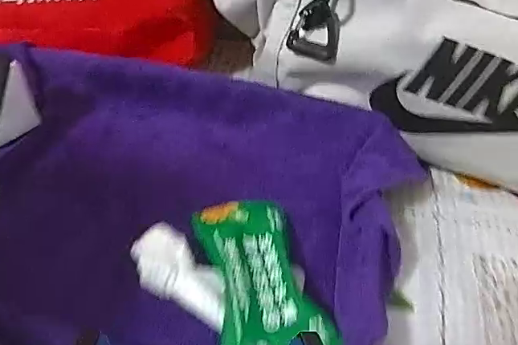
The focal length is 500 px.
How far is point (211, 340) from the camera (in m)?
0.24
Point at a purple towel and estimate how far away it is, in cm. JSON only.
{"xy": [125, 186], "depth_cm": 31.2}
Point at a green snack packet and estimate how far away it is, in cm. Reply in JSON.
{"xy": [262, 290], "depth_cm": 24.4}
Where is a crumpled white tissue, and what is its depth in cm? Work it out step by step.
Location: (169, 270)
Opposite edges: (134, 243), (222, 297)
Apparent span = √((222 − 134)² + (297 − 243)²) = 103 px
Physical span ≈ 5.4 cm
Distance from the camera = focal length × physical span ÷ apparent span = 500 × 5.4 ÷ 103 = 26.2 cm
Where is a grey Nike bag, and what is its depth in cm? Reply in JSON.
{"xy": [454, 34], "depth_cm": 24.9}
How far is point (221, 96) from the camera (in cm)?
33.4
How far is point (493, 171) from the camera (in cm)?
29.3
